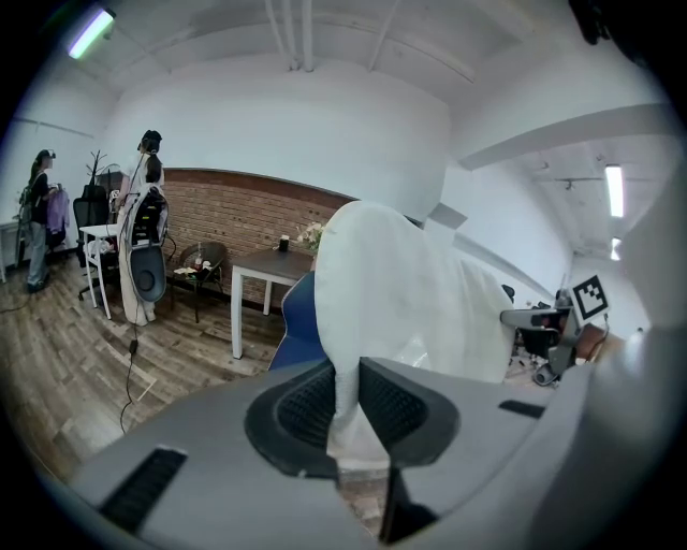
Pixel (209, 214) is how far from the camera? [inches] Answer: Roughly 55.1 in.
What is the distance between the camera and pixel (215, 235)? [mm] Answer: Roughly 1469 mm.
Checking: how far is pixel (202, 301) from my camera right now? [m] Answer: Roughly 1.465 m.
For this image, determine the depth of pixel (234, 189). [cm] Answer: Roughly 137.8 cm.
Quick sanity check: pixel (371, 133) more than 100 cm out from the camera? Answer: Yep.
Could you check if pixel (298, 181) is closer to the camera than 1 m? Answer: Nope.
